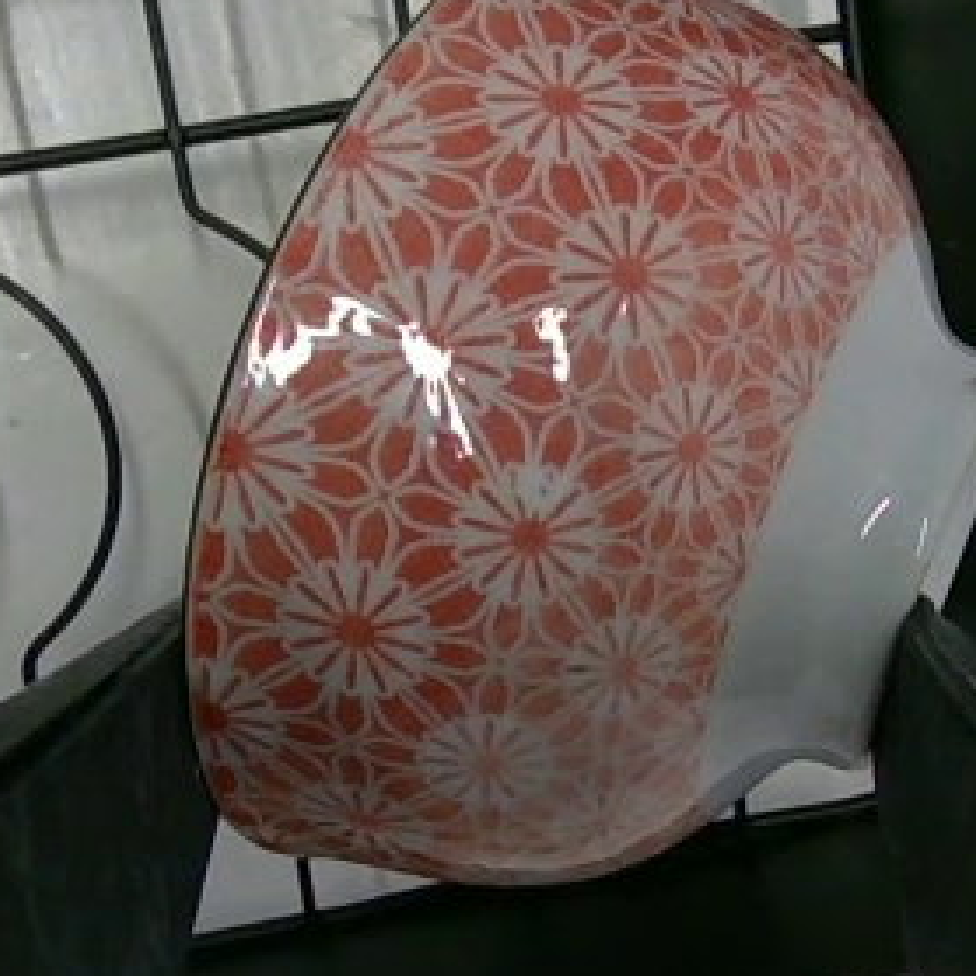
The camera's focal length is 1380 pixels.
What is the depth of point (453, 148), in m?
0.12
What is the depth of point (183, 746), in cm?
13.0
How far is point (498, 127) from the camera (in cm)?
11.6
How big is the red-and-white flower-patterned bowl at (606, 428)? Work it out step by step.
Real size ~ 8.8 cm
Edges: (394, 864), (794, 36)
Size in pixels = sqrt((794 - 394)**2 + (864 - 36)**2) = 920 px
